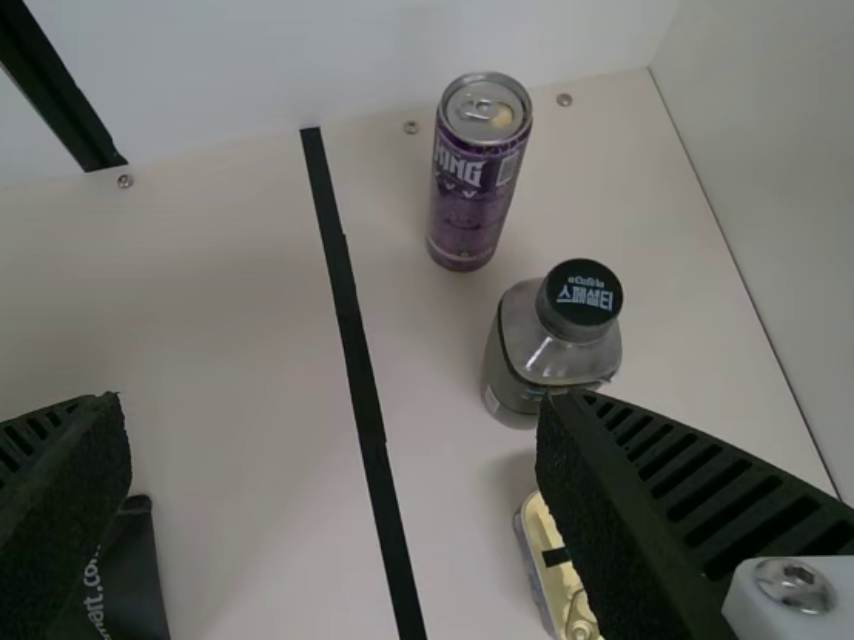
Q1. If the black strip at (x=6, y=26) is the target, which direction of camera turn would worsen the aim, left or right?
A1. right

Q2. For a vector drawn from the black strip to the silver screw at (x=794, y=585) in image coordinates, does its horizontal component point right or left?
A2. right

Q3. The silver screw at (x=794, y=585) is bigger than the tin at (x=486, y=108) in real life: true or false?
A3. false

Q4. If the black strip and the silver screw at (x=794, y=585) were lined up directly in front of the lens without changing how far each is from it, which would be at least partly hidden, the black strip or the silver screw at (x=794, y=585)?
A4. the black strip

